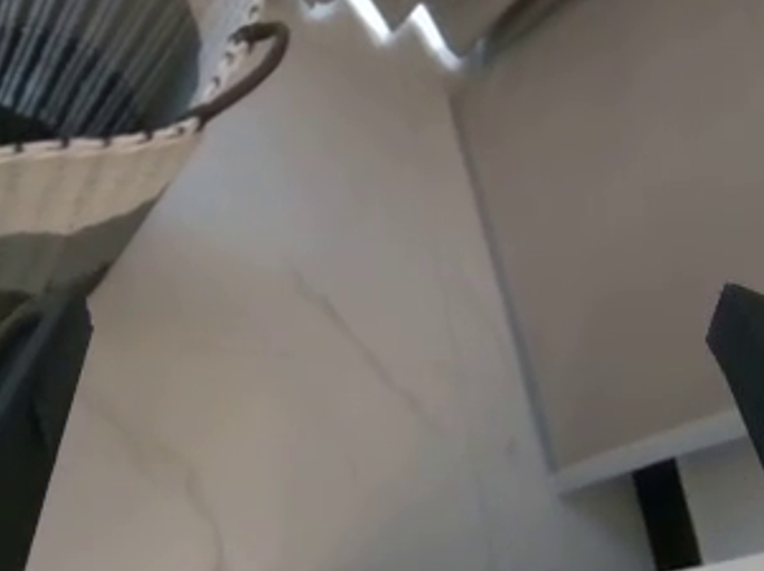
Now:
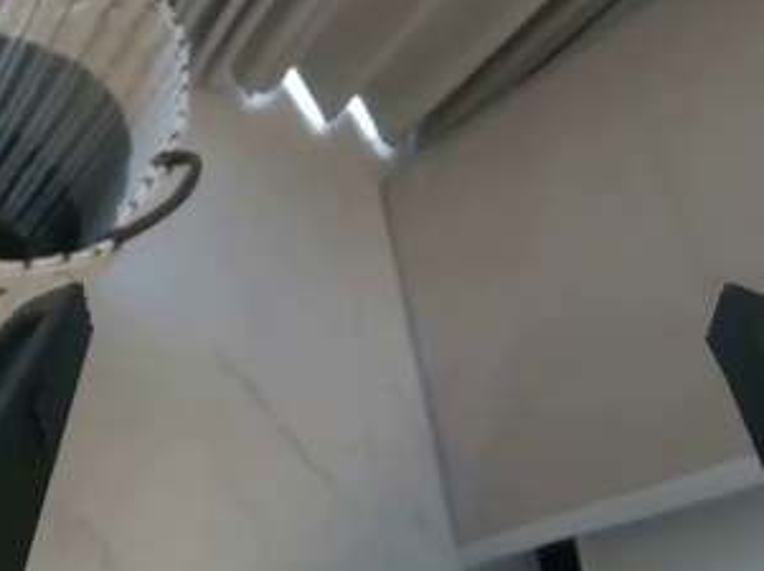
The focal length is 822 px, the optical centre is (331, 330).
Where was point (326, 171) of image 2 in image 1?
[391, 84]
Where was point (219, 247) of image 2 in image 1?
[285, 165]
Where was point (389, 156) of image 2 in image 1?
[456, 67]
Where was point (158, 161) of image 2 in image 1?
[238, 36]
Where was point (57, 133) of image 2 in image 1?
[117, 28]
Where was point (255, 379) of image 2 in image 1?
[331, 300]
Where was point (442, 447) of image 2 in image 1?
[528, 371]
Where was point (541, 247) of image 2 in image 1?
[627, 147]
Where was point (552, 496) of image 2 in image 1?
[653, 411]
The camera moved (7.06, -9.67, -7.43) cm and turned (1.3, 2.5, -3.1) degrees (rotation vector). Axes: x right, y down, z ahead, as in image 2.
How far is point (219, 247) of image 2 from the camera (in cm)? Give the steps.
Same point in image 1: (285, 165)
Lens distortion: small
Without the rotation = (285, 165) rotated by (-1.3, -2.5, 3.1) degrees = (258, 181)
Disparity in y = 181 - 247 = -66 px
Pixels from centre = 181 - 330 = -149 px
Depth = (focal length * move down - pixels from centre * move ahead) / disparity = (822 * (-9.67) - (-149) * (-7.43)) / (-66) = (-7948.74 - 1107.07) / (-66) = -9055.81 / (-66) = 137.2 cm
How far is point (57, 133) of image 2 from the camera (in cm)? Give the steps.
Same point in image 1: (117, 28)
Lens distortion: small
Without the rotation = (117, 28) rotated by (-1.3, -2.5, 3.1) degrees = (97, 33)
Disparity in y = 33 - 133 = -100 px
Pixels from centre = 33 - 330 = -297 px
Depth = (focal length * move down - pixels from centre * move ahead) / disparity = (822 * (-9.67) - (-297) * (-7.43)) / (-100) = (-7948.74 - 2206.71) / (-100) = -10155.45 / (-100) = 101.6 cm
